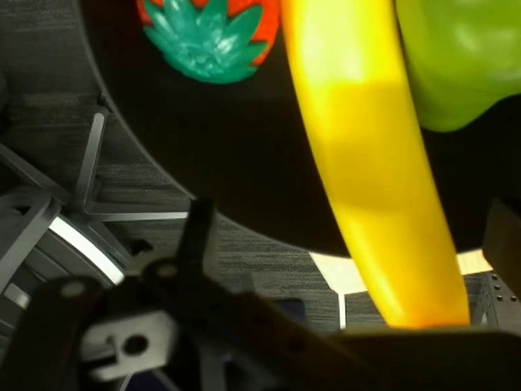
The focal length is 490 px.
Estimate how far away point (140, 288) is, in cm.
11.4
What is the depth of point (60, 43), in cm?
119.3
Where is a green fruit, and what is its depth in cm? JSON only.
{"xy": [511, 24], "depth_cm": 12.3}
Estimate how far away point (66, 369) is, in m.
0.085
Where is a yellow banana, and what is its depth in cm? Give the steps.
Position in the image: (340, 24)
Edge pixels: (314, 156), (419, 132)
Apparent span = √((419 - 314)² + (156 - 132)²) = 108 px
True span ≈ 3.6 cm
Depth = focal length · true span / apparent span = 490 · 3.6 / 108 = 16.3 cm
